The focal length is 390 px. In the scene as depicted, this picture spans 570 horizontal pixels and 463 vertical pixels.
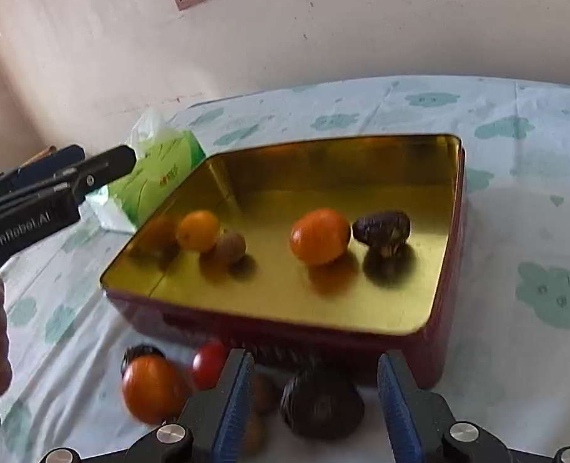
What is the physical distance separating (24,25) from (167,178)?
72.47 inches

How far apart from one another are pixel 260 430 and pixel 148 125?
1.135 ft

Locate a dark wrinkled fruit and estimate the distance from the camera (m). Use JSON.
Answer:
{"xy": [321, 404], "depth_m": 0.160}

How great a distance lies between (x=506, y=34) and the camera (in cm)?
46.4

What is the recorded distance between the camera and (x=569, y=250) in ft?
0.641

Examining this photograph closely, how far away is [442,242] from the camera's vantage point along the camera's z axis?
24.2 cm

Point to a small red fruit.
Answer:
(210, 365)

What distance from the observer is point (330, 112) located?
0.482 metres

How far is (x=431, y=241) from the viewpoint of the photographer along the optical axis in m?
0.247

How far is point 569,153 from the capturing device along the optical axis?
0.878ft

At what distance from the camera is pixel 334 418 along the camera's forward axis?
15.7cm

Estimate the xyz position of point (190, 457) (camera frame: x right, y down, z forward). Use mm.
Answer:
(-21, 48, 71)

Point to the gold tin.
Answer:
(447, 237)

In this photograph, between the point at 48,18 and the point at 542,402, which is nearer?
the point at 542,402

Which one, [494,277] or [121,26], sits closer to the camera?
[494,277]

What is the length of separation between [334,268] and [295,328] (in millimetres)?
96

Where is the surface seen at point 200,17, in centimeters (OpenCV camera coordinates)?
(-21.3, -52.2, 81.6)

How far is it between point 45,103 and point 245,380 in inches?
91.81

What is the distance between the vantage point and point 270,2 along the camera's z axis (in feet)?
2.255

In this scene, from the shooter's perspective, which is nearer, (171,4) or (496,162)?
(496,162)
